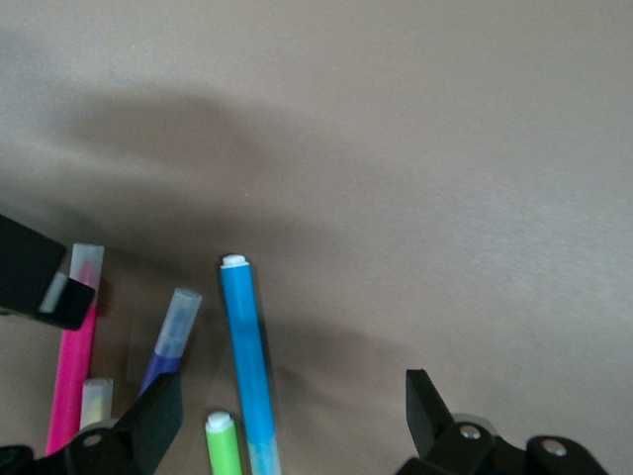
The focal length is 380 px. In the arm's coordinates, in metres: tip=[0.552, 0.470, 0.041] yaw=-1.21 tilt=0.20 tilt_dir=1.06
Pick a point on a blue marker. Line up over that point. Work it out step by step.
Blue marker: pixel (248, 361)
Spot straight below the gripper: (308, 351)
Gap right in the image: about -0.030 m
Gap up in the image: about -0.003 m
Image right, in the arm's axes = (cos(yaw), sin(yaw)) = (cos(-1.21), sin(-1.21)) = (0.353, -0.936)
Image up, in the arm's axes = (-sin(yaw), cos(yaw)) = (0.936, 0.353)
Move = gap right * image right + gap up * image up = -0.030 * (0.353, -0.936) + (-0.003) * (0.936, 0.353) = (-0.013, 0.027) m
Goal = tip + move = (0.552, 0.470) + (-0.013, 0.027) = (0.539, 0.497) m
Length of the move = sqrt((-0.013)^2 + 0.027^2) = 0.030 m
Lined up already (within 0.02 m)? 0.030 >= 0.02, so no
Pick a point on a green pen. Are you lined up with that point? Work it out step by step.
Green pen: pixel (225, 446)
Spot straight below the gripper: (308, 351)
Gap right in the image: about -0.045 m
Gap up in the image: about -0.048 m
Image right, in the arm's axes = (cos(yaw), sin(yaw)) = (cos(-1.21), sin(-1.21)) = (0.353, -0.936)
Image up, in the arm's axes = (-sin(yaw), cos(yaw)) = (0.936, 0.353)
Move = gap right * image right + gap up * image up = -0.045 * (0.353, -0.936) + (-0.048) * (0.936, 0.353) = (-0.061, 0.025) m
Goal = tip + move = (0.552, 0.470) + (-0.061, 0.025) = (0.491, 0.495) m
Length of the move = sqrt((-0.061)^2 + 0.025^2) = 0.066 m
Lined up (within 0.02 m)? 0.066 >= 0.02, so no
